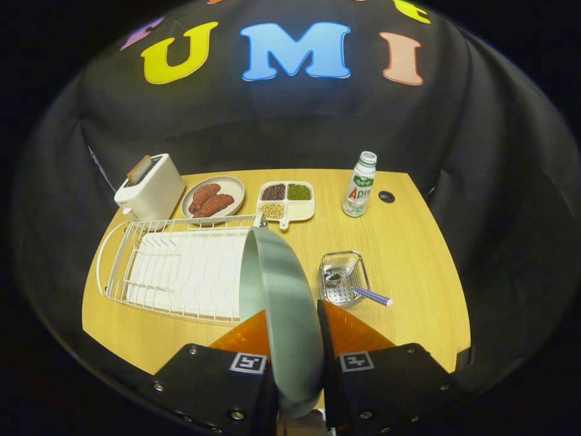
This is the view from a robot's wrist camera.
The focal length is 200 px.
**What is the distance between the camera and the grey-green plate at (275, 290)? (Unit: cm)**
9.1 cm

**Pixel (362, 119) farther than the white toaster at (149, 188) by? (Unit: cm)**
16.2 cm

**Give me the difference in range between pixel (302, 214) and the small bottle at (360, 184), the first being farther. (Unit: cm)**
9.5 cm

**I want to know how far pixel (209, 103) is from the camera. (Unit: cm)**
53.8 cm

